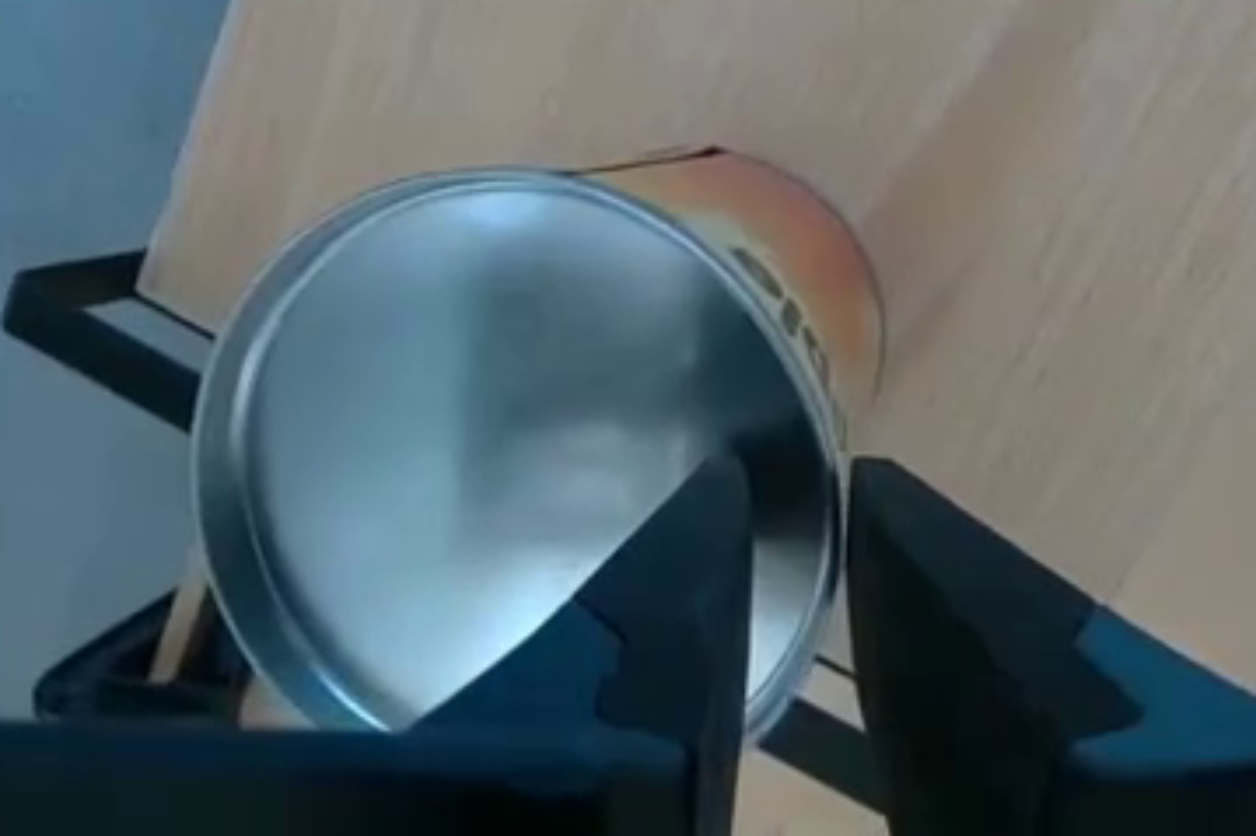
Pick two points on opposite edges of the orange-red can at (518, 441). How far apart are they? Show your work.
Real size ≈ 7.0 cm
Endpoints: (193, 430), (840, 453)
Apparent size = √((840 - 193)² + (453 - 430)²) = 647 px
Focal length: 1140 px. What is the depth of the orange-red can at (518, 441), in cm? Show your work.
Distance from the camera = focal length × real size / apparent size = 1140 × 7.0 / 647 = 12.3 cm
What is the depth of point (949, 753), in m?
0.08
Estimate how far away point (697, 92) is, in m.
0.20
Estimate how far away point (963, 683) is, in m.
0.07
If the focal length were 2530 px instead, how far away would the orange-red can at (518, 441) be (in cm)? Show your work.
Distance from the camera = focal length × real size / apparent size = 2530 × 7.0 / 647 = 27.4 cm
